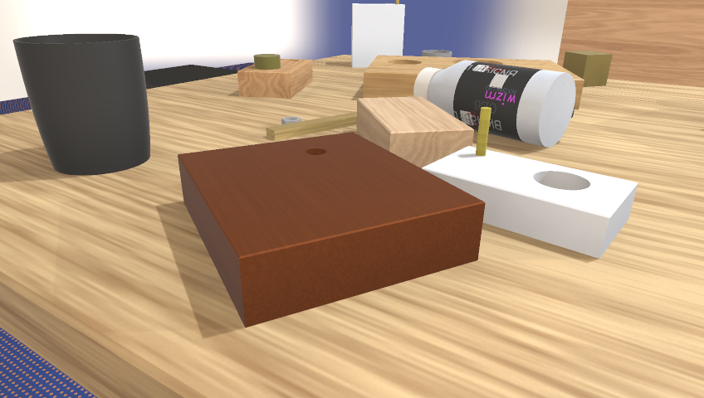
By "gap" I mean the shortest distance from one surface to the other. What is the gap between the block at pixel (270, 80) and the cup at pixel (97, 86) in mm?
162 mm.
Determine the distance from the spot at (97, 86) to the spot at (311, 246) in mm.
167 mm.
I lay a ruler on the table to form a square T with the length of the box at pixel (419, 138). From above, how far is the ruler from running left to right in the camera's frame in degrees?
11 deg.
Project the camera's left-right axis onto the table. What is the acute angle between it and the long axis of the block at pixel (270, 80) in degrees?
82 deg.
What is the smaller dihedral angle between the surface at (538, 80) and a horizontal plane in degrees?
33 deg.
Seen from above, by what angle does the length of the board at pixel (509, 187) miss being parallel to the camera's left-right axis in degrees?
40 deg.
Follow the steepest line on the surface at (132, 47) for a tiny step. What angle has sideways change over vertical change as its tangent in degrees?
0 deg.
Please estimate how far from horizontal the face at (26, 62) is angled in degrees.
89 deg.
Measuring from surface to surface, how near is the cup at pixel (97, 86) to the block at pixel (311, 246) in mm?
61 mm.
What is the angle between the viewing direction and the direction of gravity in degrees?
67 deg.
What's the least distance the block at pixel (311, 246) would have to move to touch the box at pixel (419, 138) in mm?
19 mm.
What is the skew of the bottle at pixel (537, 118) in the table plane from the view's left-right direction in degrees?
47 deg.
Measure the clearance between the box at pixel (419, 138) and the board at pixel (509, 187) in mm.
11 mm.
